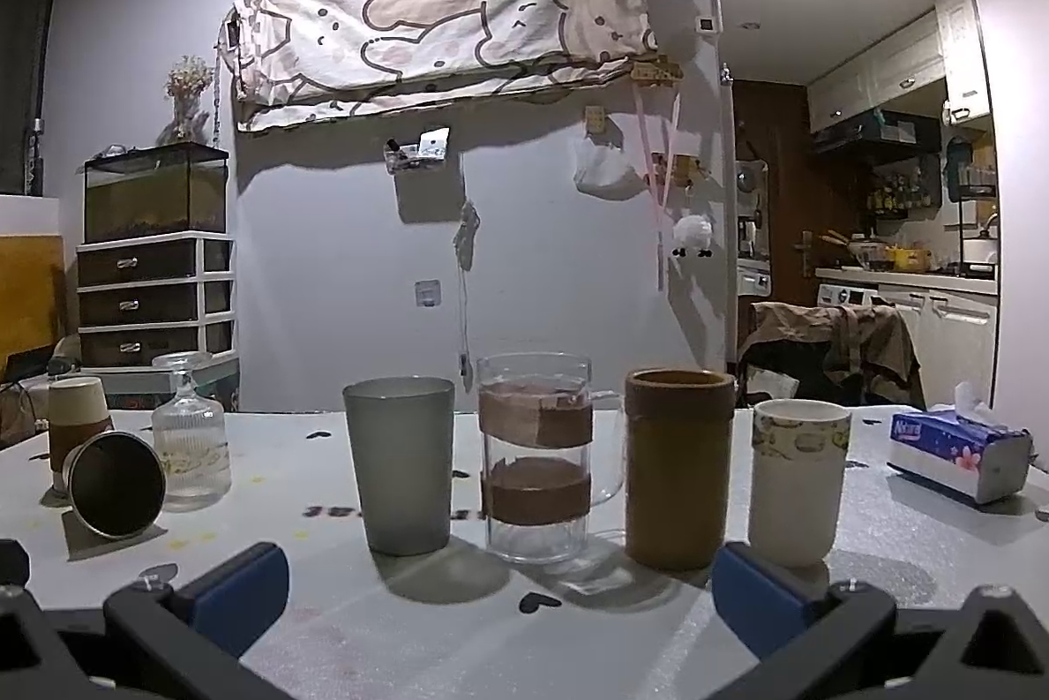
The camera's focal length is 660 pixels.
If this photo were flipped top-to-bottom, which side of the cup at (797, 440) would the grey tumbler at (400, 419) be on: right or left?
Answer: left
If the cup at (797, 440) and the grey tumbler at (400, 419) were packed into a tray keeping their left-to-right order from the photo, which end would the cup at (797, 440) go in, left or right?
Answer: right
